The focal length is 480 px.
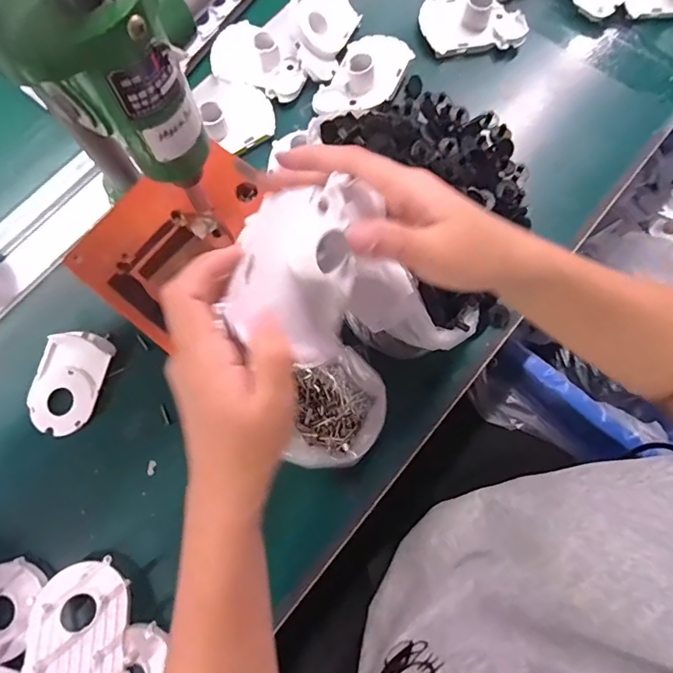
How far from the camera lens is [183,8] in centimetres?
22.4

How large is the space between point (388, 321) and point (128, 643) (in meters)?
0.297

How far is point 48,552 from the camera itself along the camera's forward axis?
37.7 centimetres

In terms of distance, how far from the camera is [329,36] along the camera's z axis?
46.5 cm

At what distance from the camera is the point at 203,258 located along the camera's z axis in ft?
0.728

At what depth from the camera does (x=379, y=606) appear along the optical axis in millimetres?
417

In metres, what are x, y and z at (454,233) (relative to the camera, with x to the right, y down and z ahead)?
(0.058, -0.051, 0.235)

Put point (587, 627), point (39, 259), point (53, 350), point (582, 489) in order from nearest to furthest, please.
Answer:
point (587, 627) < point (582, 489) < point (53, 350) < point (39, 259)

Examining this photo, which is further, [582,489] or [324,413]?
[324,413]

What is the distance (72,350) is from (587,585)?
39.7 cm

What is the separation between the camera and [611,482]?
10.88 inches

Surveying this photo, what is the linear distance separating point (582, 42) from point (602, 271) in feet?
1.057

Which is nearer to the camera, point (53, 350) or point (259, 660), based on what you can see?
point (259, 660)

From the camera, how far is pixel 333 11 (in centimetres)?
46.8

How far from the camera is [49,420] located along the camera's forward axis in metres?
0.393

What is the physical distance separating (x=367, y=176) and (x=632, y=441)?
1.503 feet

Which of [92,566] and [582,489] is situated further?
[92,566]

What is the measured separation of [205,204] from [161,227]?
0.230ft

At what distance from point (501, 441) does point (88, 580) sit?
429 millimetres

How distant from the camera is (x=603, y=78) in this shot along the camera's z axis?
1.564 feet

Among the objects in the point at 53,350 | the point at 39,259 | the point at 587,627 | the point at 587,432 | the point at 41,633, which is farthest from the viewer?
the point at 587,432

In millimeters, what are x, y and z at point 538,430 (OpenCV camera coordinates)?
(239, 110, 579)

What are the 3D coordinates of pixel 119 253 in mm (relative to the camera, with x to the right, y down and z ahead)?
(-165, -63, 361)
